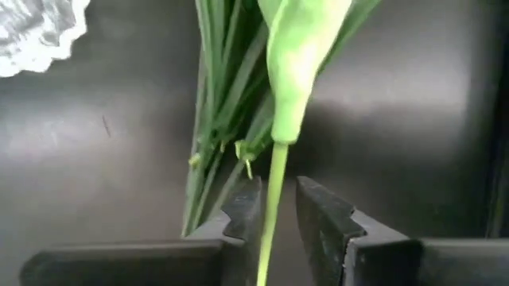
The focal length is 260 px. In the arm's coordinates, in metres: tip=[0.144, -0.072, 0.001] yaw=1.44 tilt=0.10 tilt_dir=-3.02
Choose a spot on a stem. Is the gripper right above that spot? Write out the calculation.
Stem: at (280, 151)
Going straight down, the gripper lands at: (283, 180)
Gap right in the image ≈ -0.002 m
Gap up in the image ≈ 0.019 m
Image right, in the arm's axes = (cos(yaw), sin(yaw)) = (cos(1.44), sin(1.44)) = (0.130, 0.991)
Image up, in the arm's axes = (-sin(yaw), cos(yaw)) = (-0.991, 0.130)
Move = gap right × image right + gap up × image up = -0.002 × (0.130, 0.991) + 0.019 × (-0.991, 0.130) = (-0.019, 0.000) m
New position = tip + move = (0.144, -0.072) + (-0.019, 0.000) = (0.125, -0.072) m
Distance to move = √((-0.019)² + 0.000²) = 0.019 m
Lined up (within 0.02 m)? 0.019 < 0.02, so yes
